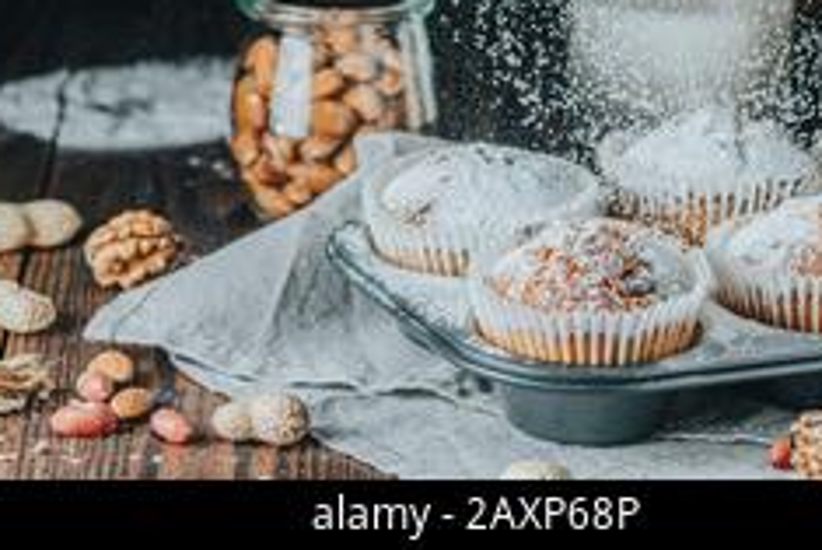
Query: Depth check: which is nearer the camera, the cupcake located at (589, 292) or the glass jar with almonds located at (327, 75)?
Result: The cupcake
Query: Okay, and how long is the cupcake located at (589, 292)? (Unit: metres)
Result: 0.07 m
